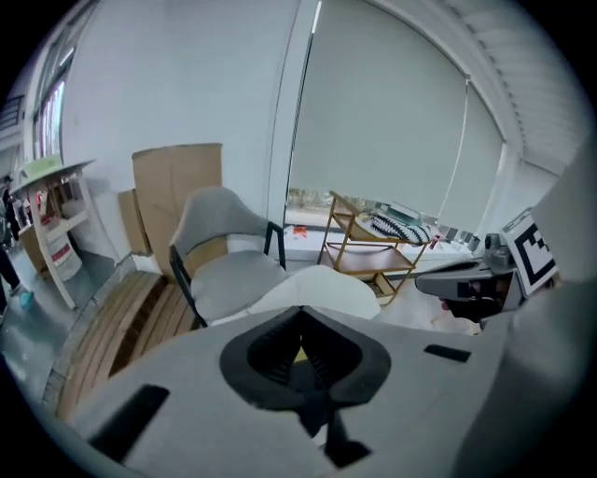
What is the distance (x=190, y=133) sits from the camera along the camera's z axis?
0.647 metres

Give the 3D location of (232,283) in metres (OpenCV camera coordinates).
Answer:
(-0.343, 0.225, 0.640)

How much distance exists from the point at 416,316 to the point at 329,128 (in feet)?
6.698

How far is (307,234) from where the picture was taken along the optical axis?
4.312 feet

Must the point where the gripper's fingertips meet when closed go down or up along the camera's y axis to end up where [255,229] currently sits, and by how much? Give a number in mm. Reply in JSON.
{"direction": "up", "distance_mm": 110}

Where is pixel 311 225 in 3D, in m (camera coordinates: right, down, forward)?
(0.087, -0.121, 1.374)

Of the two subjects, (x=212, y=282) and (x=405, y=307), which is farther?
(x=405, y=307)

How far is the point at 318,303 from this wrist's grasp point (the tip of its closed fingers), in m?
0.660

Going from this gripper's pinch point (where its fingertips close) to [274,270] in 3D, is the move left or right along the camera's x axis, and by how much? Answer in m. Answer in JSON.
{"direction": "left", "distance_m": 0.162}

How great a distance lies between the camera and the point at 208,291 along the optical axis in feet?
1.869

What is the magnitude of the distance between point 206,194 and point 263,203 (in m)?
0.364

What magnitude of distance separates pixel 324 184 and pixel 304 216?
1.154 ft

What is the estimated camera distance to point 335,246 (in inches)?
43.44

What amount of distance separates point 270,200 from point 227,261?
18.70 inches

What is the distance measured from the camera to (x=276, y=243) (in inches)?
40.98

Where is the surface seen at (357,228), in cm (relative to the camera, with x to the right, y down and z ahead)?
(35.3, -6.1, 86.2)

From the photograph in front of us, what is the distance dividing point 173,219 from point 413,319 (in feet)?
7.725

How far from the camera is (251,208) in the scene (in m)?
0.906

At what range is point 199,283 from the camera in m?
0.599

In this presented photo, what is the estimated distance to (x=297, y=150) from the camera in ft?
3.318

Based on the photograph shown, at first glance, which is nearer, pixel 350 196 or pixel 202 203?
pixel 202 203

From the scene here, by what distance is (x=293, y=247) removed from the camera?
110.3 centimetres

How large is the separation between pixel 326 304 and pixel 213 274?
0.628 m

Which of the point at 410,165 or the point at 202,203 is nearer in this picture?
the point at 202,203

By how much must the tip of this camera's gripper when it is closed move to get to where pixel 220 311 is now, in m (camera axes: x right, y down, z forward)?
(-0.360, 0.265, 0.411)
